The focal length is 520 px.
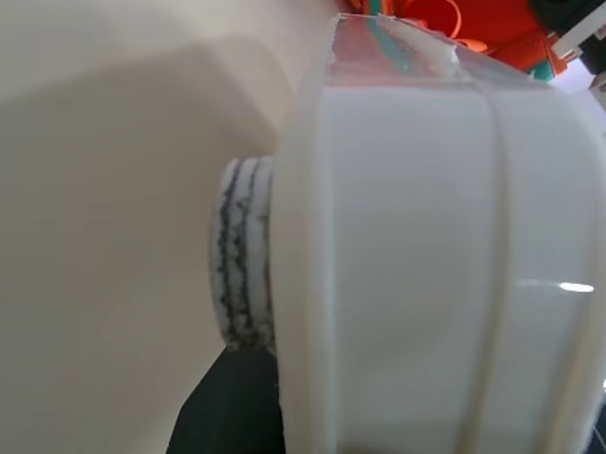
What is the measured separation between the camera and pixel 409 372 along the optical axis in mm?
53

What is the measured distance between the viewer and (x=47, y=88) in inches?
4.35

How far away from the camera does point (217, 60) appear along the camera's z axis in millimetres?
162

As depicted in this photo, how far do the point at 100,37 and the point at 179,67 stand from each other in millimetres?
24

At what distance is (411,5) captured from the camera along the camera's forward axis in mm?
318

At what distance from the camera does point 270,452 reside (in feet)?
0.201

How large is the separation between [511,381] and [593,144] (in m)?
0.028

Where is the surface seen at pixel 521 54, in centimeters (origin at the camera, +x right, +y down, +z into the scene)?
(13.9, -11.0, 32.4)

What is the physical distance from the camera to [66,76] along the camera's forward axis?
115 millimetres

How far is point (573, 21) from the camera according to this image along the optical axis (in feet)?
0.950

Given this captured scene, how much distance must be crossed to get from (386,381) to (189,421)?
0.092 ft

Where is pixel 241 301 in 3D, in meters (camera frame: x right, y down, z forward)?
(-0.007, 0.008, 0.058)

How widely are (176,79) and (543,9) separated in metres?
0.252

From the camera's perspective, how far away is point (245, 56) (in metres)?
0.176
